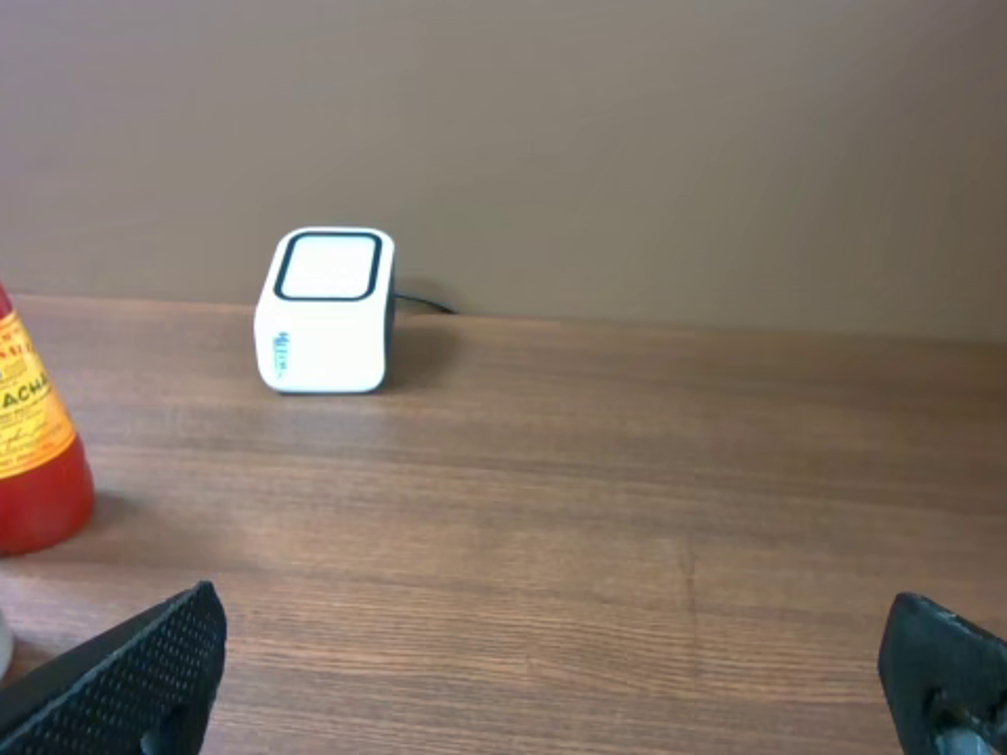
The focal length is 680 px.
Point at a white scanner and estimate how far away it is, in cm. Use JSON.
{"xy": [324, 305], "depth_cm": 48.0}
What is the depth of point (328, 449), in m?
0.43
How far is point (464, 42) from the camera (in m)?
0.53
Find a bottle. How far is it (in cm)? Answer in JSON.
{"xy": [3, 449], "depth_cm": 31.3}
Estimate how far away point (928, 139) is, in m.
0.55
